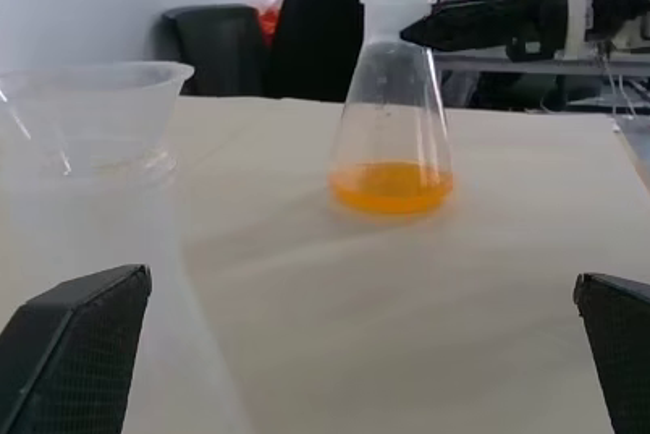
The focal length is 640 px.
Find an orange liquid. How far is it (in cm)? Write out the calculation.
Pixel: (379, 188)
Edge pixels: (332, 187), (451, 187)
Size in the image = 451 - 332 = 119 px
Actual size: about 8.6 cm
Depth = focal length * actual size / size in the image = 640 * 8.6 / 119 = 46.3 cm
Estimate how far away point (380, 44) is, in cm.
38.1
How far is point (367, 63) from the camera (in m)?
0.392
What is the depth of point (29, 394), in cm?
6.2
